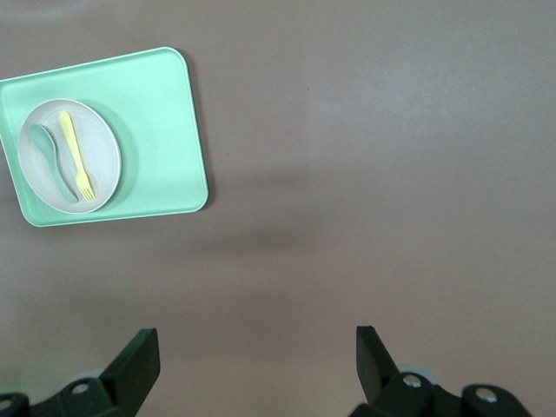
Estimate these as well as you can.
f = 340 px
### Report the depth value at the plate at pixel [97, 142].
~58.1 centimeters

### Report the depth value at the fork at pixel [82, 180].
~59.0 centimeters

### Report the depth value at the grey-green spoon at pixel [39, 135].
~57.6 centimeters

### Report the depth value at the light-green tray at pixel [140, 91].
~55.0 centimeters

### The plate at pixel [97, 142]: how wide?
~18.9 centimeters

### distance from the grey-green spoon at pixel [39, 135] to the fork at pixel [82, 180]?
~10.3 centimeters

